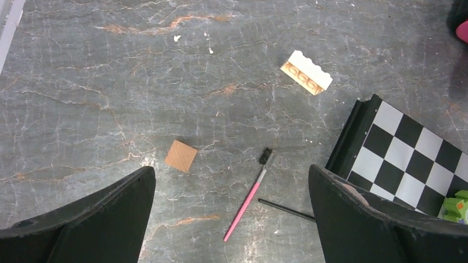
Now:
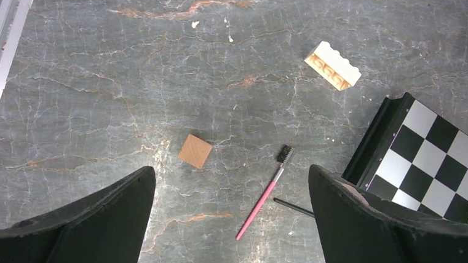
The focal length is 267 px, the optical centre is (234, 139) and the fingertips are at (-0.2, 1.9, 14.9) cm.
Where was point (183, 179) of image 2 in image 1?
[170, 184]
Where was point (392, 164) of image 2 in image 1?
[366, 160]
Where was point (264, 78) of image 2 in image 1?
[244, 86]
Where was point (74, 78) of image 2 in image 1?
[61, 91]
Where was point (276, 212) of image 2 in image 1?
[261, 213]
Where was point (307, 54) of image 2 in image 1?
[282, 63]
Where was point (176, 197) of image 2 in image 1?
[164, 202]
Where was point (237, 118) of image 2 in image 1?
[220, 124]
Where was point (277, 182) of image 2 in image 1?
[261, 183]
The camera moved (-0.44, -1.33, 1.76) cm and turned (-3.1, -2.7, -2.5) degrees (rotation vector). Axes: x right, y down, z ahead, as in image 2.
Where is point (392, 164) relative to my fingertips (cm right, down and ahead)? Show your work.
In image 1: (366, 160)
Lens distortion: small
Corrected for the turn = (366, 160) rotated by (3.1, 2.7, 2.5) degrees = (381, 152)
Shift in y = 152 - 164 = -12 px
Pixels from centre = 152 - 139 = 13 px
Depth = (focal length * move down - pixels from centre * move ahead) / shift = (267 * (-1.33) - 13 * 1.76) / (-12) = (-355.11 - 22.88) / (-12) = -377.99 / (-12) = 31.5 cm
Right of the camera: about 18.9 cm
Down from the camera: about 3.0 cm
From the fingertips = (right, down, depth) - fingertips = (18.9, 3.0, 31.5) - (-0.2, 1.9, 14.9) = (19.1, 1.1, 16.6) cm
Between the fingers? no
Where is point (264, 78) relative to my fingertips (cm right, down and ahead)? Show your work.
In image 1: (244, 86)
Lens distortion: small
Corrected for the turn = (244, 86) rotated by (3.1, 2.7, 2.5) degrees = (259, 71)
Shift in y = 71 - 78 = -7 px, too small to triangulate
Depth by eye: about 33.8 cm
Right of the camera: about 3.9 cm
Down from the camera: about -7.6 cm
From the fingertips = (right, down, depth) - fingertips = (3.9, -7.6, 33.8) - (-0.2, 1.9, 14.9) = (4.1, -9.5, 18.9) cm
Between the fingers? no
